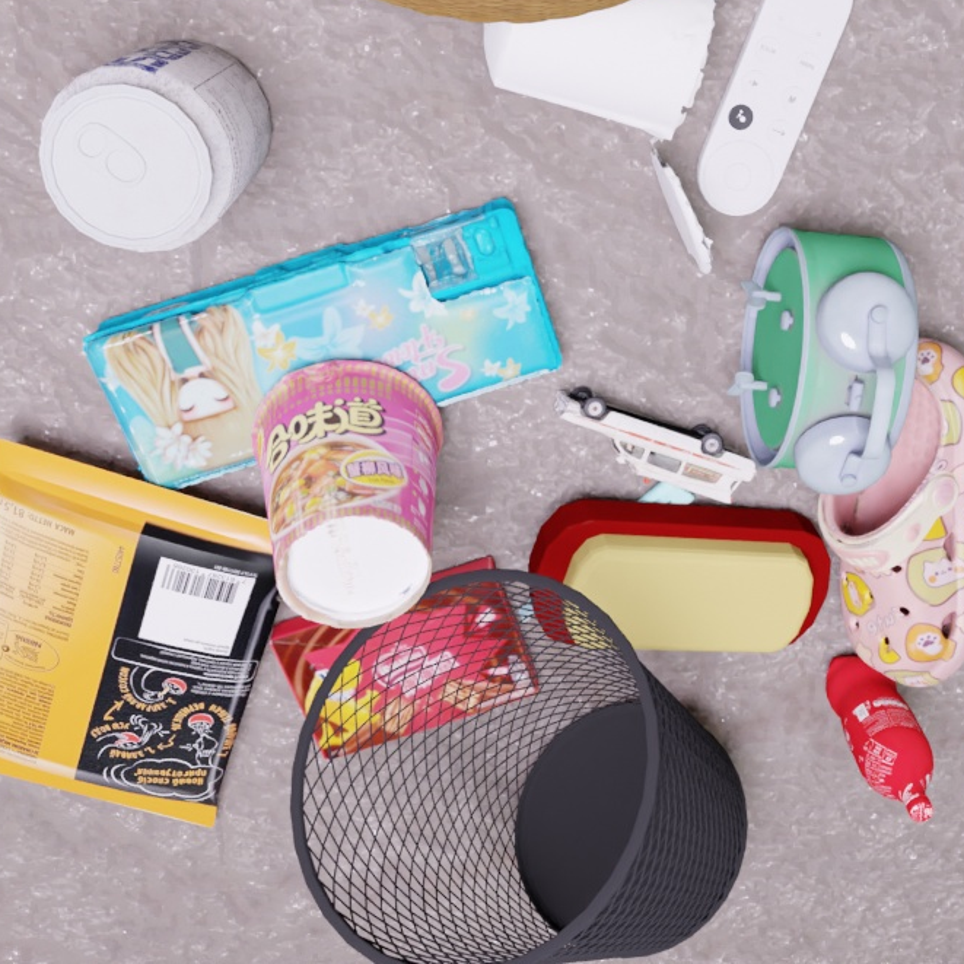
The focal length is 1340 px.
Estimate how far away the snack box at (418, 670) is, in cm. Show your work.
Edge pixels: (295, 697), (517, 631)
Physical span parallel to the image plane ≈ 13.4 cm
Span in the image = √((517 − 295)² + (697 − 631)²) = 232 px
Distance = focal length × physical span ÷ span in the image = 1340 × 13.4 ÷ 232 = 77.4 cm
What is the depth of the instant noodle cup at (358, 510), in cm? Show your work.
Edge pixels: (346, 360), (346, 628)
Physical span parallel to the image plane ≈ 13.1 cm
Span in the image = 628 − 360 = 268 px
Distance = focal length × physical span ÷ span in the image = 1340 × 13.1 ÷ 268 = 65.5 cm
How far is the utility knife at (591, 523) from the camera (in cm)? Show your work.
Edge pixels: (527, 568), (690, 493)
Physical span parallel to the image plane ≈ 10.3 cm
Span in the image = √((690 − 527)² + (568 − 493)²) = 179 px
Distance = focal length × physical span ÷ span in the image = 1340 × 10.3 ÷ 179 = 77.1 cm
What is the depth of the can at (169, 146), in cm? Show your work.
Edge pixels: (39, 146), (269, 146)
Physical span parallel to the image plane ≈ 10.3 cm
Span in the image = 269 − 39 = 230 px
Distance = focal length × physical span ÷ span in the image = 1340 × 10.3 ÷ 230 = 60.0 cm
